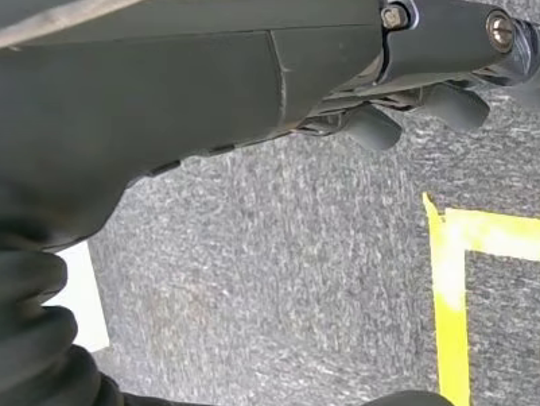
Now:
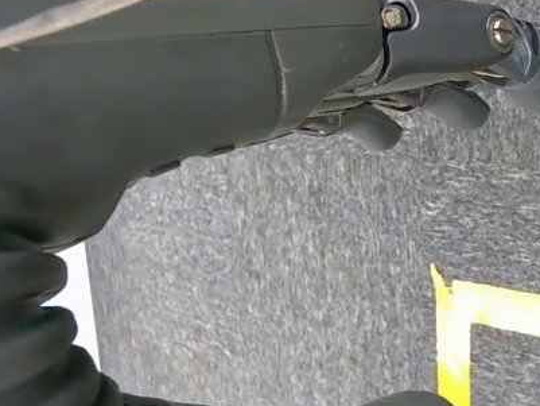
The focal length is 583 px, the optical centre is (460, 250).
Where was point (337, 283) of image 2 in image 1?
[330, 218]
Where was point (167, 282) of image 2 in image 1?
[161, 226]
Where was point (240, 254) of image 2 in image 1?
[232, 193]
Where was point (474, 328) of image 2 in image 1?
[469, 255]
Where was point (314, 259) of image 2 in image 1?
[306, 194]
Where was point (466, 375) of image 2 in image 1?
[462, 303]
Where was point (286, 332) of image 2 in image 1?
[282, 269]
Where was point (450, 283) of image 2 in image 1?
[443, 212]
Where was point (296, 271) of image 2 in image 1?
[289, 208]
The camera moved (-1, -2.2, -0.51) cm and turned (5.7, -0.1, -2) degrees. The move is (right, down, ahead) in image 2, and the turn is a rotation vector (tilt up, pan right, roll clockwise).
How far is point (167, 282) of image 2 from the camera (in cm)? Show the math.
Match in image 1: (161, 226)
Lens distortion: small
Without the rotation = (161, 226) rotated by (-5.7, 0.1, 2) degrees = (162, 274)
Shift in y = 274 - 282 = -8 px, too small to triangulate
Depth ≈ 144.1 cm
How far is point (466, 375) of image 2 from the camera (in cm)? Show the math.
Match in image 1: (462, 303)
Lens distortion: small
Without the rotation = (462, 303) rotated by (-5.7, 0.1, 2) degrees = (460, 362)
Shift in y = 362 - 375 = -13 px
Pixels from centre = 362 - 250 = 112 px
Depth = (focal length * move down - pixels from centre * move ahead) / shift = (583 * (-2.2) - 112 * (-0.51)) / (-13) = (-1282.6 - (-57.12)) / (-13) = -1225.48 / (-13) = 94.3 cm
